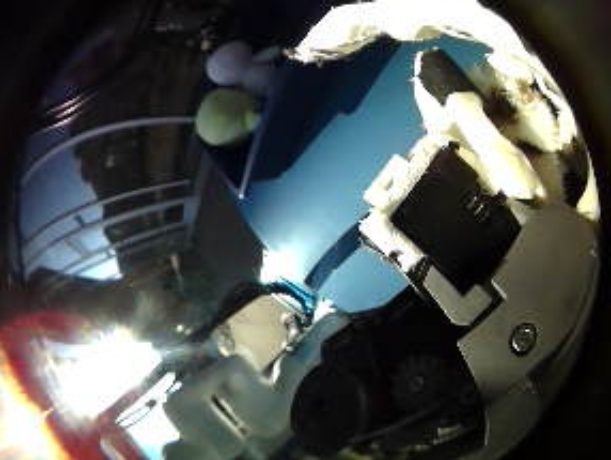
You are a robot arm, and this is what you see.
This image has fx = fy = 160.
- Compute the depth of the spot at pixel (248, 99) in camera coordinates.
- About 233 mm.
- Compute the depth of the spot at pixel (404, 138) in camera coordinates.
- About 172 mm.
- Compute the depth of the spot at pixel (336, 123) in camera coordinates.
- About 220 mm.
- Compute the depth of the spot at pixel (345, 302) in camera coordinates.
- About 313 mm.
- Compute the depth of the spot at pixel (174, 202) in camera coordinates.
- About 2291 mm.
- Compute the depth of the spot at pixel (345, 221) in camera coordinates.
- About 263 mm.
